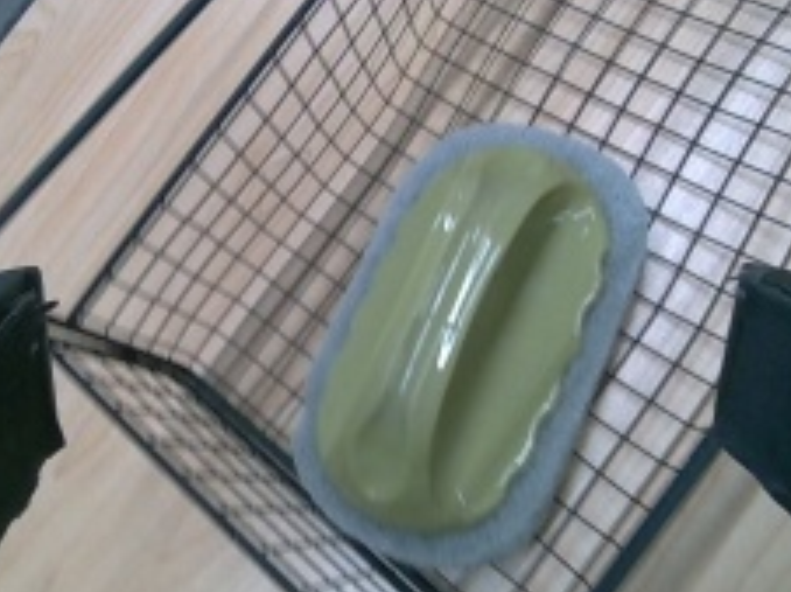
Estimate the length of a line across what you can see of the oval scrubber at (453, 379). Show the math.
Real size: about 13.4 cm
Edge pixels: (387, 550), (550, 133)
Apparent size = sqrt((550 - 387)^2 + (550 - 133)^2) = 448 px
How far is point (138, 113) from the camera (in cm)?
33.3
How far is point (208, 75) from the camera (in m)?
0.33
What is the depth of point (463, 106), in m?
0.27
